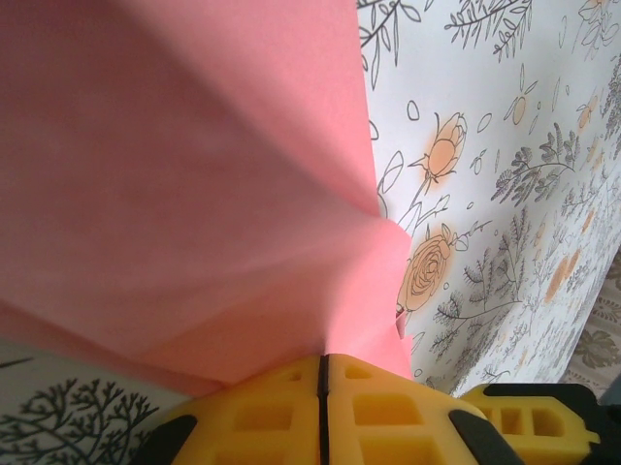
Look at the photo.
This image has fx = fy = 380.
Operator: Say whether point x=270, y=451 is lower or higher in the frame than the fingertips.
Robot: Point x=270, y=451 is lower in the frame.
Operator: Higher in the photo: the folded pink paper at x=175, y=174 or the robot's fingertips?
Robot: The folded pink paper at x=175, y=174 is higher in the photo.
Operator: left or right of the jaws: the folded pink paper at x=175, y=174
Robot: I'm going with left.
